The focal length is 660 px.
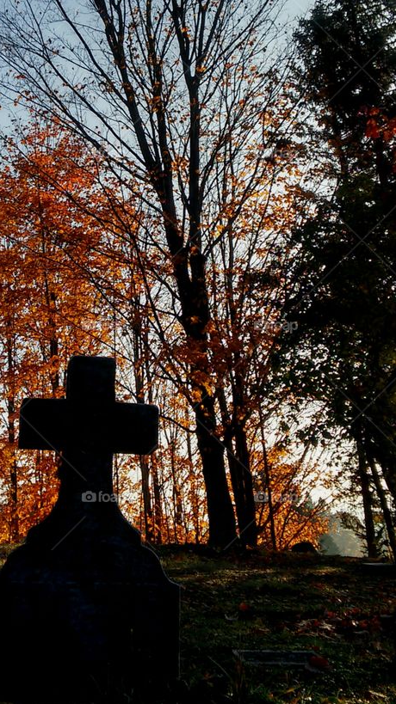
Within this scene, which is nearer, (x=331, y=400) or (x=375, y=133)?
(x=331, y=400)

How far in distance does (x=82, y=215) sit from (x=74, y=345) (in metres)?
3.94

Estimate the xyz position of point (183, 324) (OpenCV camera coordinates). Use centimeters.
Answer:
(-26, -51, 1201)

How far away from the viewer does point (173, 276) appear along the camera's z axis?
41.4 feet

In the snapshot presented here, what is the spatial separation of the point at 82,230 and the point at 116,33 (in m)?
4.27

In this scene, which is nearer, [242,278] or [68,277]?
[242,278]

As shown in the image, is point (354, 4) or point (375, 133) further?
point (354, 4)

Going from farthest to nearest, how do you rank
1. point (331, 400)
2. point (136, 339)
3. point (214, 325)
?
point (136, 339) → point (214, 325) → point (331, 400)

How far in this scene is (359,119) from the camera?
52.1 ft

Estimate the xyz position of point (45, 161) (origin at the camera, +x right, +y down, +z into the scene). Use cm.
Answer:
(-410, -512, 1705)

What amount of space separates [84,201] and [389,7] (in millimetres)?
9733

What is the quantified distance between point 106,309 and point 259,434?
19.4 feet

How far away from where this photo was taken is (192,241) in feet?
39.4

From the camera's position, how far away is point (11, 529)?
20254mm

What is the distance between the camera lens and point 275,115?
12797 millimetres

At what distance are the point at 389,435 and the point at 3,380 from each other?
11636mm

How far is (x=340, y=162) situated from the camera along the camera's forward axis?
577 inches

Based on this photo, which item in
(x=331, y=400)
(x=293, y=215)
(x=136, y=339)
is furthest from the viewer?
(x=136, y=339)

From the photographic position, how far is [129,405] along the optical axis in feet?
14.5

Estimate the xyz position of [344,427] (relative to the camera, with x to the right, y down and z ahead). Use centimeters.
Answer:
(147, 75, 690)

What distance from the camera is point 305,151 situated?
549 inches

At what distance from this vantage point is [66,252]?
13.0 metres

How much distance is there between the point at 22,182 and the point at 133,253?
4.62m
